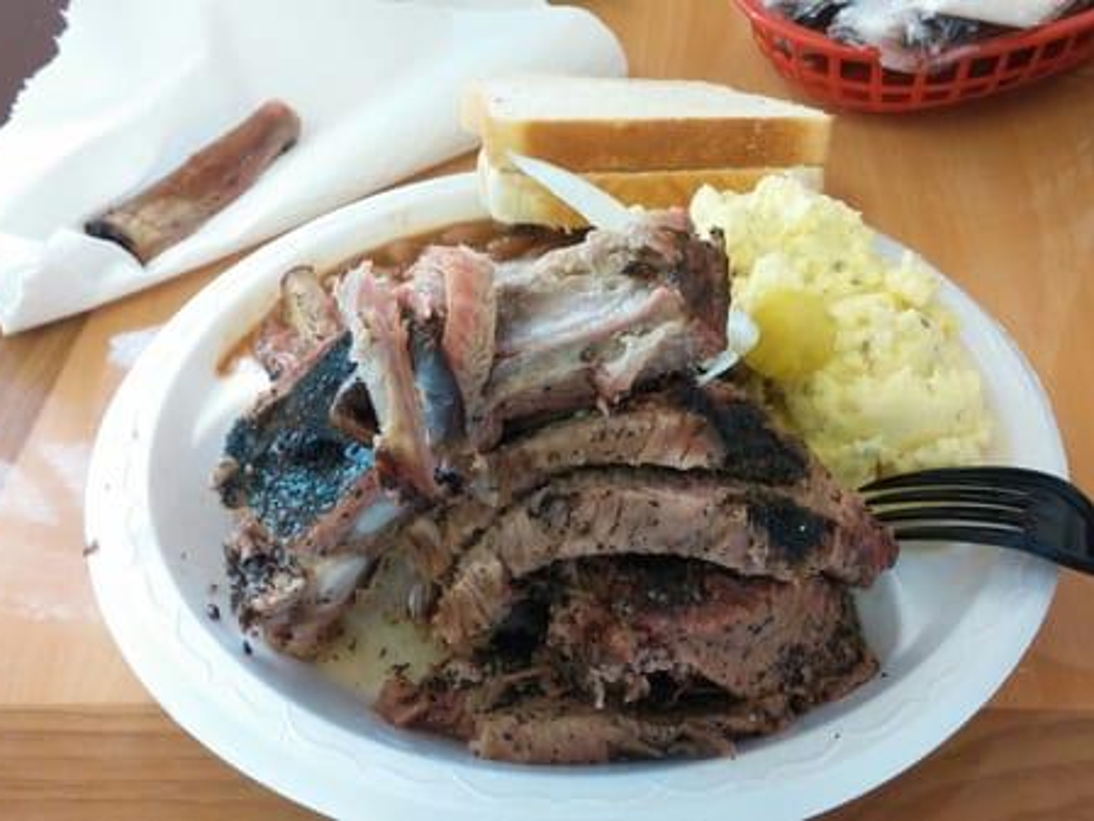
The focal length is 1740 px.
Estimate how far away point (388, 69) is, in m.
0.683
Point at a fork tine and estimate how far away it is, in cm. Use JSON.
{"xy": [961, 478], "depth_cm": 46.3}
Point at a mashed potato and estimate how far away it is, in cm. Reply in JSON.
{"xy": [846, 334], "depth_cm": 49.1}
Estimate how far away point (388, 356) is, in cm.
40.8
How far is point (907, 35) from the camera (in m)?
0.619
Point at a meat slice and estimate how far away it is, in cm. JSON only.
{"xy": [649, 651], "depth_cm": 42.5}
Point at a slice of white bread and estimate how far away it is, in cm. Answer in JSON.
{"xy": [639, 125], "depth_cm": 58.4}
